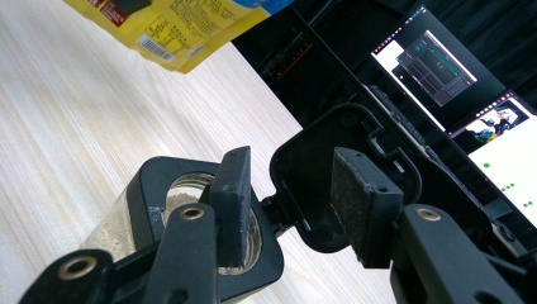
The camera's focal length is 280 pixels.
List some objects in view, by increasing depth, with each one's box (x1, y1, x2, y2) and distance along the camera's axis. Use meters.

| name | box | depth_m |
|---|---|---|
| yellow plastic bag | [65, 0, 293, 73] | 0.236 |
| computer monitor | [448, 90, 537, 227] | 1.447 |
| computer monitor | [371, 6, 505, 130] | 1.543 |

